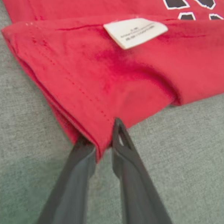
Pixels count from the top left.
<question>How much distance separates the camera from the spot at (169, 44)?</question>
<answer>146 millimetres</answer>
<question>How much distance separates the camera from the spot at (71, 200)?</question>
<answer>59 millimetres</answer>
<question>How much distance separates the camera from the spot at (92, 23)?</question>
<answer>117 millimetres</answer>
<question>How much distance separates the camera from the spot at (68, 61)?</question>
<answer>105 millimetres</answer>
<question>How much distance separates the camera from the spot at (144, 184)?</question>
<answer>65 millimetres</answer>
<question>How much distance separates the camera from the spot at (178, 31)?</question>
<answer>148 millimetres</answer>
